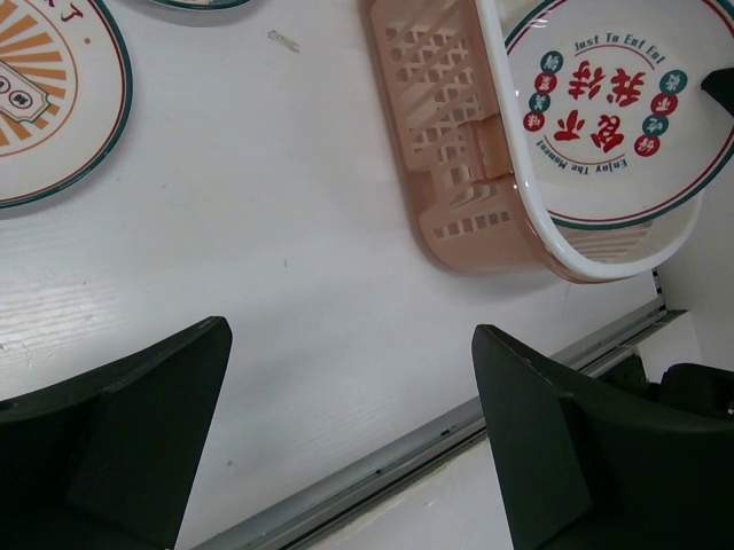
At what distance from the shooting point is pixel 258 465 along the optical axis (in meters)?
0.35

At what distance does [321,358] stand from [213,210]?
0.496 feet

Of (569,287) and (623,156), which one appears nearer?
(623,156)

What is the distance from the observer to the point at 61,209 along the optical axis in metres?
0.30

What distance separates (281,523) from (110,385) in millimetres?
320

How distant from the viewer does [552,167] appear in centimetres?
38.5

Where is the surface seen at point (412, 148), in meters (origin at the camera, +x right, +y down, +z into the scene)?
(0.043, -0.125, 0.429)

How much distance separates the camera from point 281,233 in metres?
0.38

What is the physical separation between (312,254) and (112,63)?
0.669ft

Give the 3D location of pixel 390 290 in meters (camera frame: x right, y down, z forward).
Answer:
(0.023, 0.011, 0.436)

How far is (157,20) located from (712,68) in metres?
0.43

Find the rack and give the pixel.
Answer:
[460, 149]

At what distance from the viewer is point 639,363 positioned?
646 millimetres

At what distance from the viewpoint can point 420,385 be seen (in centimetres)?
44.2

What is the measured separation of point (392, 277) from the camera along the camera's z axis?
440 millimetres

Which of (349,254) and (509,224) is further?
(349,254)

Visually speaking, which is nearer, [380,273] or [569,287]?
[380,273]

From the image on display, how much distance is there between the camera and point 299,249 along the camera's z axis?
39.0cm

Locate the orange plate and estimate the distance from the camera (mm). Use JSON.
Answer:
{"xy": [45, 103], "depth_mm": 299}
